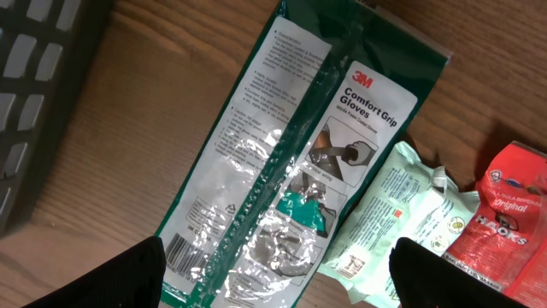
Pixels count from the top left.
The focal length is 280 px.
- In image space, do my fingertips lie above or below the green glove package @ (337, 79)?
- Below
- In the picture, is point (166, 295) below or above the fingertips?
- Below
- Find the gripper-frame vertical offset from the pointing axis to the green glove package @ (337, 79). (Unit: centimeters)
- Up 3.0cm
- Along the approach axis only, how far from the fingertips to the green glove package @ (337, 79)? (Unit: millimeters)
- 144mm
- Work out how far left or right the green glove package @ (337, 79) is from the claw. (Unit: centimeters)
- Right 4.7cm
